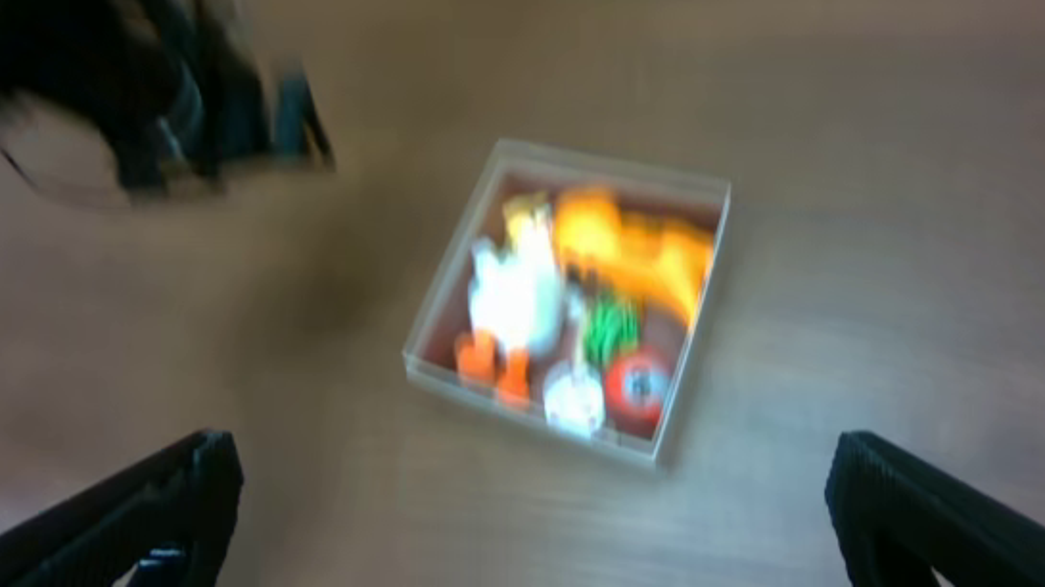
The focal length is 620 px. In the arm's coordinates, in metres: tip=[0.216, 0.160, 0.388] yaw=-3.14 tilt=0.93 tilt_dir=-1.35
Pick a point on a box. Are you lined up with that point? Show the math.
Box: at (532, 167)
Where the gripper would land if lowered straight down: (680, 536)
Error right in the picture ≈ -0.089 m
Error up in the picture ≈ 0.276 m
Picture right, in the arm's axes = (cos(yaw), sin(yaw)) = (cos(-3.14), sin(-3.14)) = (-1.000, -0.002)
Picture up, in the arm's axes = (-sin(yaw), cos(yaw)) = (0.002, -1.000)
Move = error right × picture right + error up × picture up = -0.089 × (-1.000, -0.002) + 0.276 × (0.002, -1.000) = (0.090, -0.276) m
Goal = tip + move = (0.216, 0.160) + (0.090, -0.276) = (0.306, -0.116) m
Length of the move = √(0.090² + (-0.276)²) = 0.290 m
Lined up (within 0.02 m)? 0.290 ≥ 0.02, so no
